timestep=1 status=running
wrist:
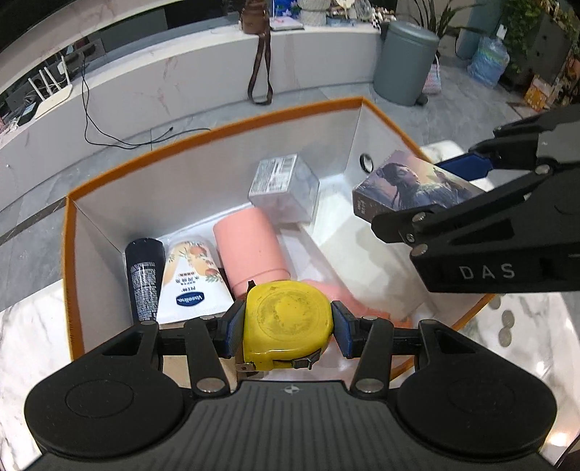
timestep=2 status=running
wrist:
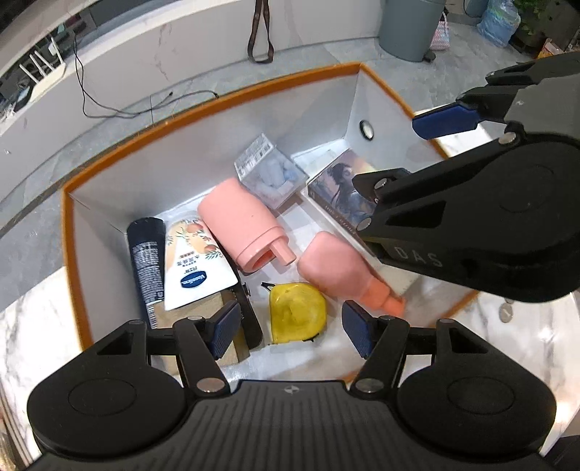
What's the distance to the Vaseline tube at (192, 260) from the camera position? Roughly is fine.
0.19 m
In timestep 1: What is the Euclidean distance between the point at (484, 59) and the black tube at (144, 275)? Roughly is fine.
2.37 m
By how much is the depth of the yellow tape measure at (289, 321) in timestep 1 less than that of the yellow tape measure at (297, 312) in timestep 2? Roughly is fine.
0.08 m
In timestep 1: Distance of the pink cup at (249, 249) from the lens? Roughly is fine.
0.21 m
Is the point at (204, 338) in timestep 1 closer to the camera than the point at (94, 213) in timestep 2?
yes
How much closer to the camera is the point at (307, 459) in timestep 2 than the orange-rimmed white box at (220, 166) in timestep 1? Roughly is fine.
0.17 m
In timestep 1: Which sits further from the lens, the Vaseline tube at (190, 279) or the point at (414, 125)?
the point at (414, 125)
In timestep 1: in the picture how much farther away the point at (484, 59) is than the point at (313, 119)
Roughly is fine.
1.06 m
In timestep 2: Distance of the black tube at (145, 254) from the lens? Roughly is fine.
0.21 m
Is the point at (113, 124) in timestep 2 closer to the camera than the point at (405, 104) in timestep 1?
yes
